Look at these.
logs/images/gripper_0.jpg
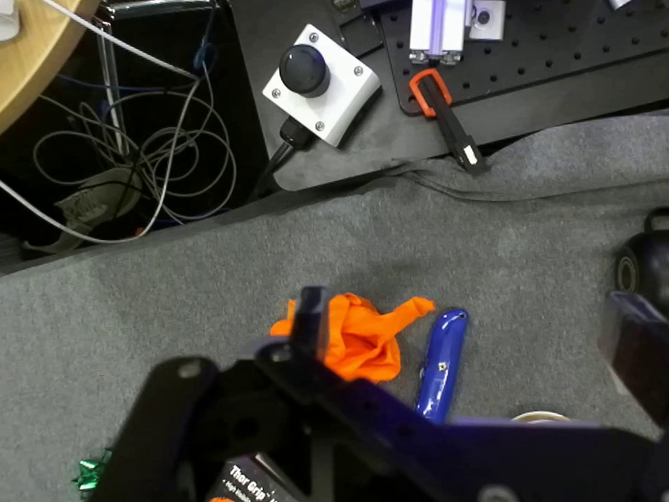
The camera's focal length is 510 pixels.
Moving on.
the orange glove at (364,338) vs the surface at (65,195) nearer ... the orange glove at (364,338)
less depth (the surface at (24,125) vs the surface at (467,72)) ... the surface at (467,72)
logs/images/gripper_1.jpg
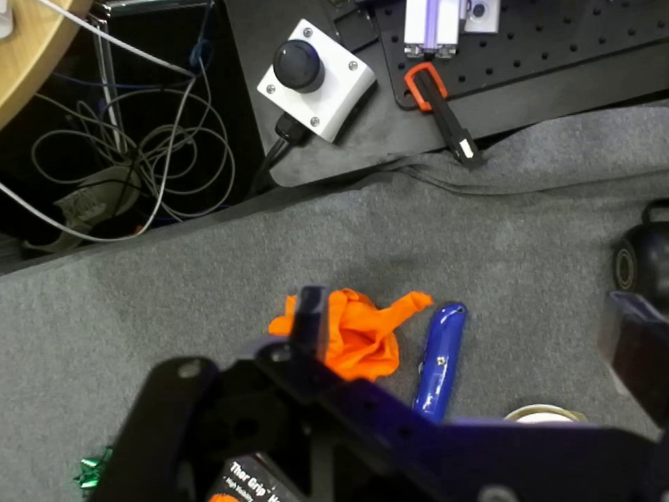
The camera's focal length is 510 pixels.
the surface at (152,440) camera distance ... 91 millimetres
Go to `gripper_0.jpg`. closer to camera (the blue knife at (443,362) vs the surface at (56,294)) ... the blue knife at (443,362)
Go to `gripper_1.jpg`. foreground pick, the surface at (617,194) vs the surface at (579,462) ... the surface at (579,462)
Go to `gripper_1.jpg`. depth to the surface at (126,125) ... 1400 millimetres
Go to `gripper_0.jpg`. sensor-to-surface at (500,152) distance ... 467 millimetres
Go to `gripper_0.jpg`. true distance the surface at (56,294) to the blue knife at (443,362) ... 436 millimetres
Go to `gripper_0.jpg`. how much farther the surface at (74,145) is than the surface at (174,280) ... 878 millimetres
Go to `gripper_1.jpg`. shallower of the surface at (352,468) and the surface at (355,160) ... the surface at (352,468)
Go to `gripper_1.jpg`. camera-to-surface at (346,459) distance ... 94 millimetres
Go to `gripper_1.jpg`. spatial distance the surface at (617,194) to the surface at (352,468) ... 470 millimetres
